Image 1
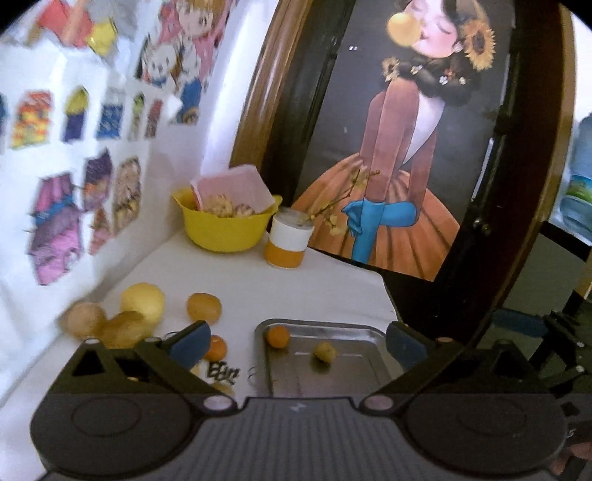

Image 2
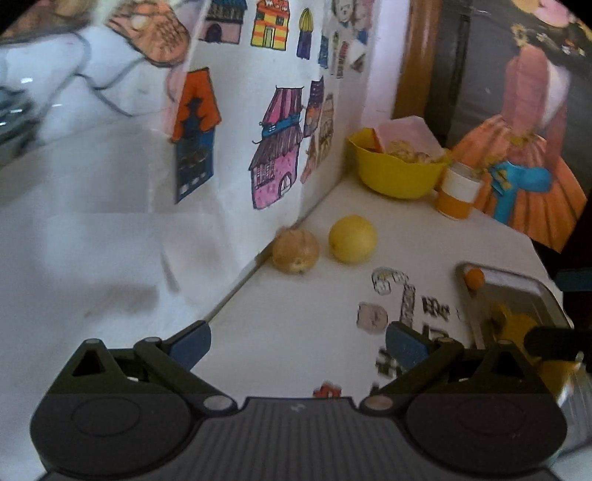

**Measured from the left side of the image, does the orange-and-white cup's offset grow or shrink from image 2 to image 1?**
shrink

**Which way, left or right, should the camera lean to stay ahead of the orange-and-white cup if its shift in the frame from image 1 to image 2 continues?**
right

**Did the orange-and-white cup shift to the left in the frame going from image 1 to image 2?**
no

